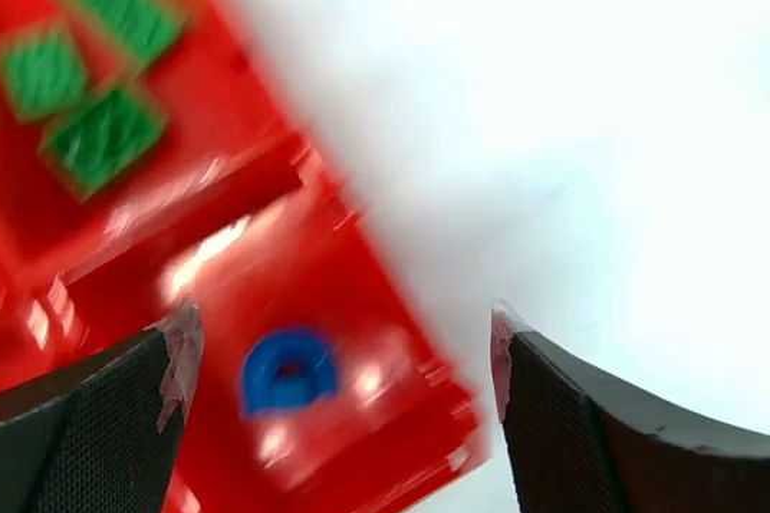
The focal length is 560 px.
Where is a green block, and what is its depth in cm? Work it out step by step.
Location: (111, 132)
Edge pixels: (62, 170), (147, 101)
Apparent size = sqrt((147 - 62)^2 + (170 - 101)^2) = 109 px
Actual size ≈ 5.0 cm
Distance = focal length * actual size / apparent size = 560 * 5.0 / 109 = 25.7 cm
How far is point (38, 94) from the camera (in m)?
0.257
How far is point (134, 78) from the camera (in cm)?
27.2
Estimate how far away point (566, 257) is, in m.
0.315
